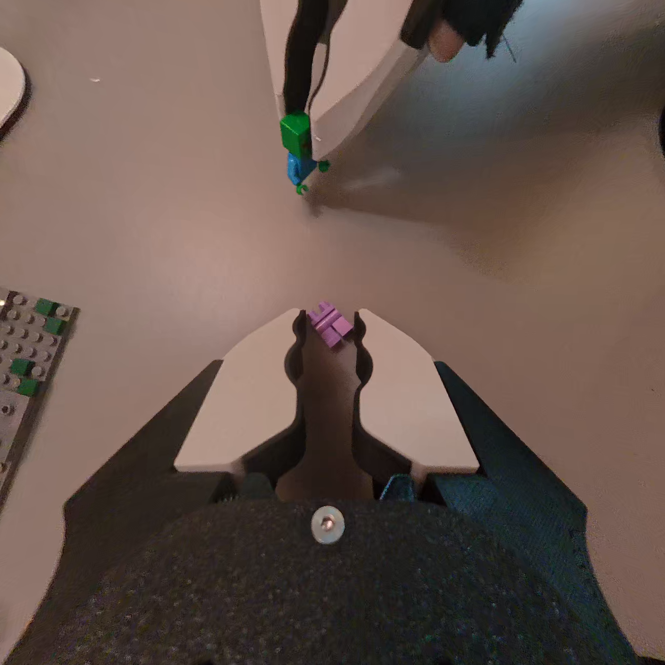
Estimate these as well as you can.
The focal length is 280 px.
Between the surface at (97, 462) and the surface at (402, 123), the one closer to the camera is the surface at (97, 462).
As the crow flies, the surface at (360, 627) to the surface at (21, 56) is 31.8cm.
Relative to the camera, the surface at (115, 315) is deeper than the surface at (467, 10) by 6.3cm.
